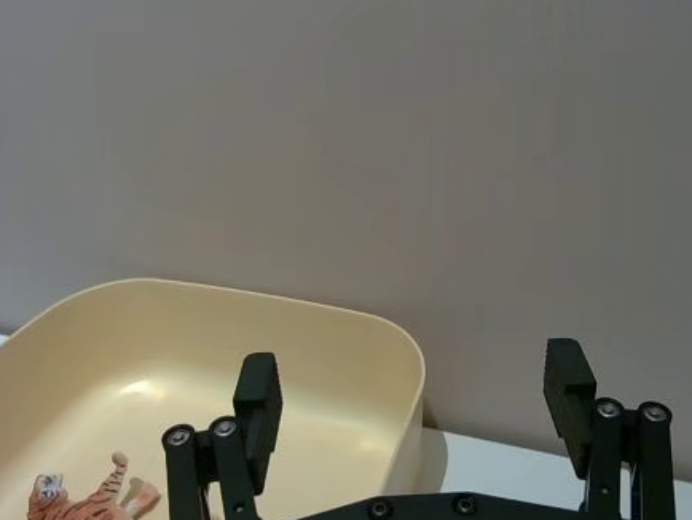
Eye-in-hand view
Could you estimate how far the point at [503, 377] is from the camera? That's 14.6 in.
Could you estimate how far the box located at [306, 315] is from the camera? That's 15.1 in.
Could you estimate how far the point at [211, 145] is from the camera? That's 14.4 in.
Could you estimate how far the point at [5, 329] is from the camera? That's 21.3 in.
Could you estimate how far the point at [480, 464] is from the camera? That's 14.9 in.
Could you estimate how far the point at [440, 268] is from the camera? That's 13.7 in.
